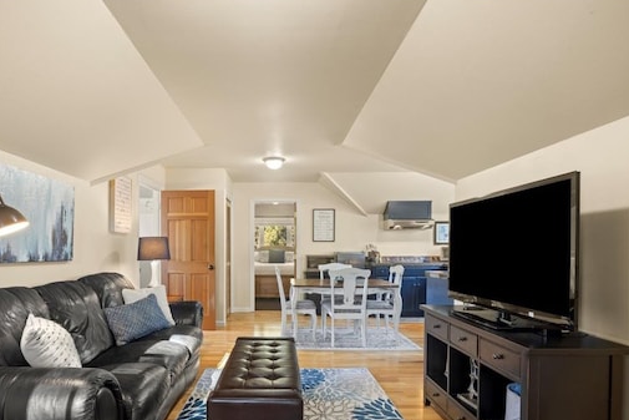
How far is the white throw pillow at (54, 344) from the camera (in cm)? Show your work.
Edge pixels: (19, 346), (76, 346)
Real size ~ 31.3 cm
Apparent size = 76 - 19 = 57 px
Focal length ~ 380 px
Depth = focal length * real size / apparent size = 380 * 31.3 / 57 = 208.7 cm
